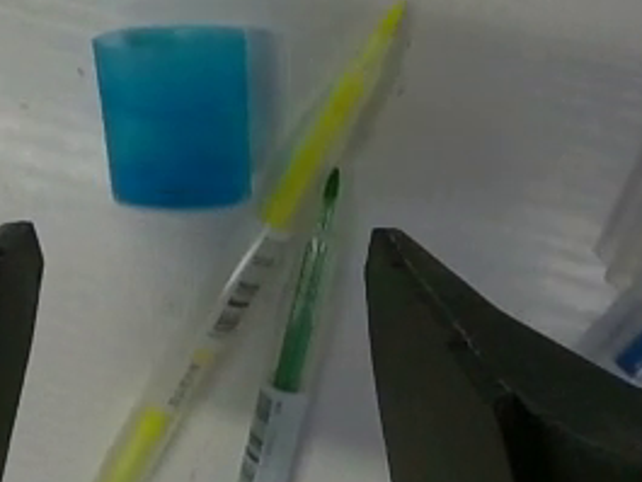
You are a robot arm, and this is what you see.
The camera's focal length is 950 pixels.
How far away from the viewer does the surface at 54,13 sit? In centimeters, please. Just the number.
16.7
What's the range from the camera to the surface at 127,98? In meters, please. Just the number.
0.163
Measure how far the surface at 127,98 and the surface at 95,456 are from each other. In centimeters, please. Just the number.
8.8
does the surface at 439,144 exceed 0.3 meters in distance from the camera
nope
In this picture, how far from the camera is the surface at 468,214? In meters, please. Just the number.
0.178
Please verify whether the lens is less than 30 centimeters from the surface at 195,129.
yep
